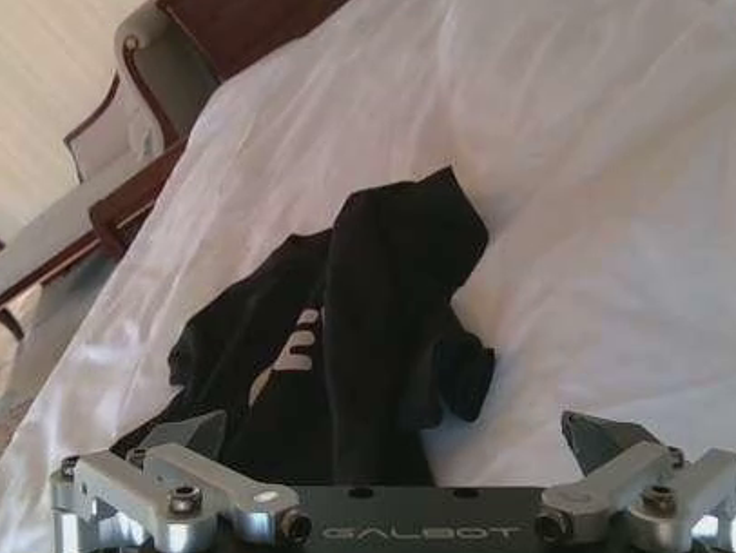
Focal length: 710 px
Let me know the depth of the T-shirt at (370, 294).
52.6 cm
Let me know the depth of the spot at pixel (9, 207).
434.2 cm
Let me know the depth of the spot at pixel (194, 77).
341.0 cm
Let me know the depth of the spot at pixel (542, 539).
12.5 cm
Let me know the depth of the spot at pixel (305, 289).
66.1 cm
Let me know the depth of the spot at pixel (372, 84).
100.9 cm
